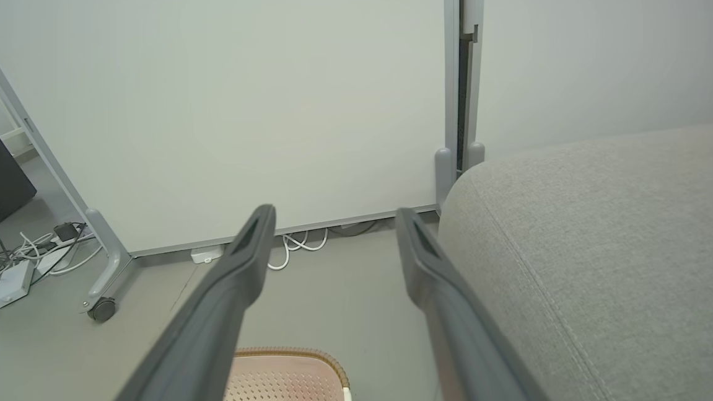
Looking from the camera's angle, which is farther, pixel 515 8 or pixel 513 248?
pixel 515 8

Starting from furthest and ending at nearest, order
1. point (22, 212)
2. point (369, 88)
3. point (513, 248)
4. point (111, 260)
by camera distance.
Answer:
1. point (22, 212)
2. point (111, 260)
3. point (369, 88)
4. point (513, 248)

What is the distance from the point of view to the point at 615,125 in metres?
0.74

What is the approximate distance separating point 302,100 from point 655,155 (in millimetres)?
592

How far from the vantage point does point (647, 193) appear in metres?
0.31

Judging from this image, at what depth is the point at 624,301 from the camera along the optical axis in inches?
9.06

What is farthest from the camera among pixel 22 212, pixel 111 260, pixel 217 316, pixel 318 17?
pixel 22 212

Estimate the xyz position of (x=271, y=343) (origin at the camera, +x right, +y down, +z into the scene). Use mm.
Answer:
(-183, 307, 637)

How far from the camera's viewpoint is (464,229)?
0.41 metres

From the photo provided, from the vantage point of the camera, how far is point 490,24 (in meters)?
0.61

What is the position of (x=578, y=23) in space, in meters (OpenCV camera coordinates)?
(0.451, -0.360, 0.615)

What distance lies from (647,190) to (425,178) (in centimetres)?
50.0

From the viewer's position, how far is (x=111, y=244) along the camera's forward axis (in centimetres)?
82.4

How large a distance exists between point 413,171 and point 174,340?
75.4cm

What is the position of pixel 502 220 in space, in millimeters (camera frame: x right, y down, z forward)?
(166, 23, 354)

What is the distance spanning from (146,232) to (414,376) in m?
0.79

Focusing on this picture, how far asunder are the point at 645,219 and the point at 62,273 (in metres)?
1.47

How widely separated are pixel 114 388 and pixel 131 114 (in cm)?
59.4

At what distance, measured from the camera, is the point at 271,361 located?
0.46m

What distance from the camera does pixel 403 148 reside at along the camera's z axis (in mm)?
747

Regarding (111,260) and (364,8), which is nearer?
(364,8)

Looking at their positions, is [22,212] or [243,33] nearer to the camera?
[243,33]

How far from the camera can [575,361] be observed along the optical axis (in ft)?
0.73
